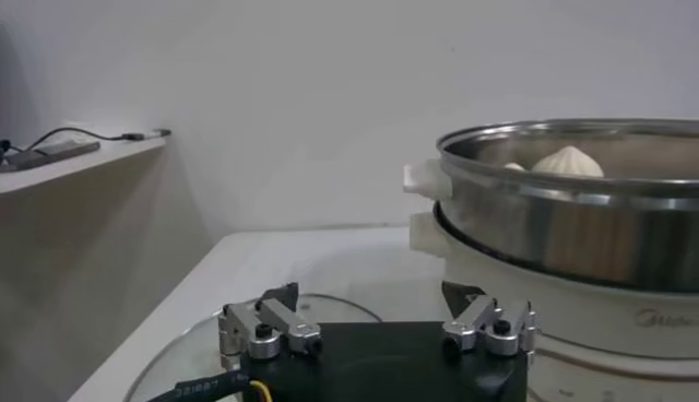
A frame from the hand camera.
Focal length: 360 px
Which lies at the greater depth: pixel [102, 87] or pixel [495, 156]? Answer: pixel [102, 87]
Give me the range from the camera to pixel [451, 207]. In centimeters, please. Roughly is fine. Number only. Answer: 33
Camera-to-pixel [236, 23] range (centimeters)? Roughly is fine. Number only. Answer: 63
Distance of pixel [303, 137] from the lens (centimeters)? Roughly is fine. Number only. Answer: 69
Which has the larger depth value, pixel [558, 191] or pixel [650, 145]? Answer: pixel [650, 145]
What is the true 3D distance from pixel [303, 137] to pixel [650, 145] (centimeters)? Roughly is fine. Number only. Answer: 52
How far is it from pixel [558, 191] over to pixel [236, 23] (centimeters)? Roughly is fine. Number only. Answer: 61
